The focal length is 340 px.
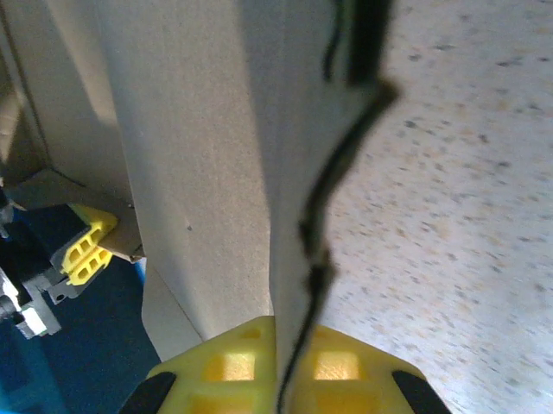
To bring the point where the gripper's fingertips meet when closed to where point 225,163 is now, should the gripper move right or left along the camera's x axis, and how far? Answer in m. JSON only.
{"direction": "left", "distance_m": 0.032}

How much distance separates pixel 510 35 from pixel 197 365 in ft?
0.444

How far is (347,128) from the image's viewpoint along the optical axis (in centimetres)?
16.7

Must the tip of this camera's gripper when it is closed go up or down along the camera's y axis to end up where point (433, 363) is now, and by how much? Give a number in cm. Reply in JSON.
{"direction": "down", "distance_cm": 4.5}

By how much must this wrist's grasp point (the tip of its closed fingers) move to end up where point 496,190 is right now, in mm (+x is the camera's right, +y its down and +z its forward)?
(82, -42, 34)

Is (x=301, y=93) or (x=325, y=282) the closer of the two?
(x=301, y=93)

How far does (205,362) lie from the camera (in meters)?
0.068

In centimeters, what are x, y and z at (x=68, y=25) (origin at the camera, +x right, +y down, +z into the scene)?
(-15.4, -13.7, 24.7)

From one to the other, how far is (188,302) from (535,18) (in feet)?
0.845

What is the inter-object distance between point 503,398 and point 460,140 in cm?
11.7

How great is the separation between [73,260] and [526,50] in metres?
0.296

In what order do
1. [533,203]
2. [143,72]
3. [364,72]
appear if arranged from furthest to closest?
[143,72]
[364,72]
[533,203]

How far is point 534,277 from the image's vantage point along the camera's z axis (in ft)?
0.413

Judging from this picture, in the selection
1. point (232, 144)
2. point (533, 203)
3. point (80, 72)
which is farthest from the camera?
point (80, 72)

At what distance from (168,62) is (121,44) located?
0.154 ft

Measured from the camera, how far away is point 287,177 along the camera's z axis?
0.182 meters

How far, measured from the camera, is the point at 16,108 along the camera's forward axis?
0.293 m

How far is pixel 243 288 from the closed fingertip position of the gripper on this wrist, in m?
0.135

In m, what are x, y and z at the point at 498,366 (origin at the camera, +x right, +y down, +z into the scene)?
(0.097, 0.068, 0.147)

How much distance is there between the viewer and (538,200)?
118 millimetres

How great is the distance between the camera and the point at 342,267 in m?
0.203

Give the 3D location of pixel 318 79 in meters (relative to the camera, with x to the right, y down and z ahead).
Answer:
(0.019, -0.061, 0.158)

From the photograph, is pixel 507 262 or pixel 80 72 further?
pixel 80 72

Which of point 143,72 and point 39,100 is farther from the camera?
point 39,100

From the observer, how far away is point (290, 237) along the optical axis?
19.8 cm

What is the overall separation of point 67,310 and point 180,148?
0.495 m

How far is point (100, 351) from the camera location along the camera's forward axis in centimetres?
56.4
